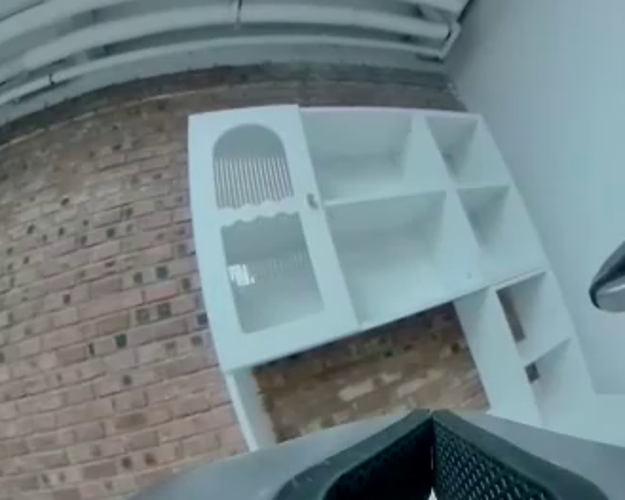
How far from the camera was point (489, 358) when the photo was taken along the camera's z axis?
75.3cm

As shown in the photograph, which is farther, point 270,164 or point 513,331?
point 513,331

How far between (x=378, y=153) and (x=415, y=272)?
489mm

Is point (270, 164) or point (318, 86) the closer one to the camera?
point (270, 164)

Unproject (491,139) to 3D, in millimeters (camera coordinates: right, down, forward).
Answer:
(645, -444, 914)

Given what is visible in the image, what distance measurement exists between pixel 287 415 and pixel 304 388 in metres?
0.10

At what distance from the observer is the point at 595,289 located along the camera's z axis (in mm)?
152

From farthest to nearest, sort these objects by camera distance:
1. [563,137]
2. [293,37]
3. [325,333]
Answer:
[293,37]
[563,137]
[325,333]

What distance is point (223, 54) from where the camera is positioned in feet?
4.13

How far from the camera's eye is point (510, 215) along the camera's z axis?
866mm

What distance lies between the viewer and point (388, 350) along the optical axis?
919mm

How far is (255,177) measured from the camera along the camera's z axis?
753 mm

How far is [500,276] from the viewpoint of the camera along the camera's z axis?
71.0cm

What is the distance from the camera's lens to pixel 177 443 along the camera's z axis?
791 millimetres

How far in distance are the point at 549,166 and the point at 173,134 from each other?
5.128 ft

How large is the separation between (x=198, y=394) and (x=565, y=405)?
120.1 cm

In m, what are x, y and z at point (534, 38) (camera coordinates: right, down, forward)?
(0.891, -1.006, 0.875)

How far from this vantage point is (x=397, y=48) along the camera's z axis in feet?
4.16

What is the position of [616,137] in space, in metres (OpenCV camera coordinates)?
(1.038, -0.456, 0.618)

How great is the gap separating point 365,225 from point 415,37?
3.660 ft

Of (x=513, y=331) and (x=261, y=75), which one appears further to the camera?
(x=261, y=75)

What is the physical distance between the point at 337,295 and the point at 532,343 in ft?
2.71

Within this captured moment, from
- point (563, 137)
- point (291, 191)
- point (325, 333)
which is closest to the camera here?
point (325, 333)
